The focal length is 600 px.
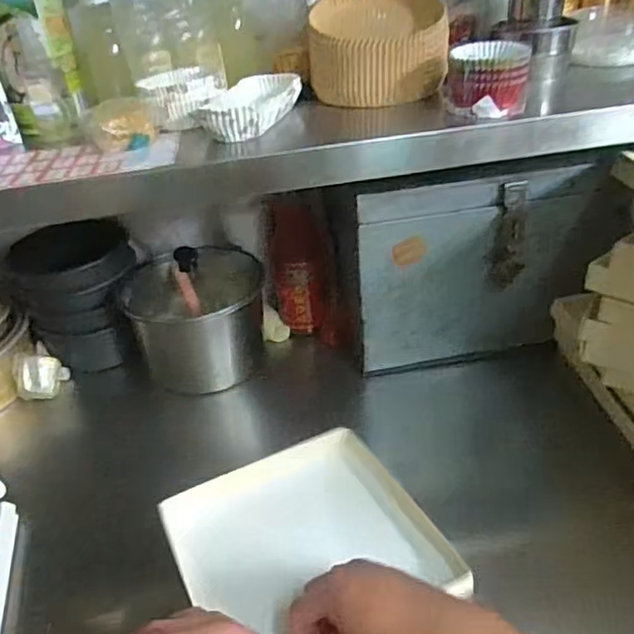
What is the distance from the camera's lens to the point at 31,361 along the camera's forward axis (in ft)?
2.54

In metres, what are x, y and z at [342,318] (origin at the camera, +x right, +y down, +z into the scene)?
(0.037, 0.003, 0.873)

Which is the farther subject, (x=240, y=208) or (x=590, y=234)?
(x=240, y=208)

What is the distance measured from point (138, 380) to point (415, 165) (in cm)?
48.1

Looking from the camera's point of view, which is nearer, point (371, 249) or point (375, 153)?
point (371, 249)

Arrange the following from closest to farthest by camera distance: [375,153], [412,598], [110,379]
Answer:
[412,598]
[375,153]
[110,379]

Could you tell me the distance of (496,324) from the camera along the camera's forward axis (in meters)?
0.76

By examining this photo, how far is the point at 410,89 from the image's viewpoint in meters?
0.66

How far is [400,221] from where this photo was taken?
0.68 m

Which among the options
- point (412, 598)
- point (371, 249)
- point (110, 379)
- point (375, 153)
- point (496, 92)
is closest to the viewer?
point (412, 598)

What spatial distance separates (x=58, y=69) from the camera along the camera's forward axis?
26.50 inches

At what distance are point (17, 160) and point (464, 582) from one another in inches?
23.83

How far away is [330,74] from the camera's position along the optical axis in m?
0.67

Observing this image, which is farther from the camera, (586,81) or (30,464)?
(30,464)

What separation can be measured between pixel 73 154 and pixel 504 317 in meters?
0.53

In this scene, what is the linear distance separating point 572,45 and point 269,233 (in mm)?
419

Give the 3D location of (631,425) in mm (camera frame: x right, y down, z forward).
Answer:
(321, 111, 623)

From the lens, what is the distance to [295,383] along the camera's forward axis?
2.921 feet

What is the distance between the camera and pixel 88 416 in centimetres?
86.7

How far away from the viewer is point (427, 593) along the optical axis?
0.41 meters

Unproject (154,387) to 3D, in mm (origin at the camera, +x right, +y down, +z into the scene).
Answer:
(-227, 99, 828)

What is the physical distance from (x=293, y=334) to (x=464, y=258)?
27.4cm

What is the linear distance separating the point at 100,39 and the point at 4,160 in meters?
0.18
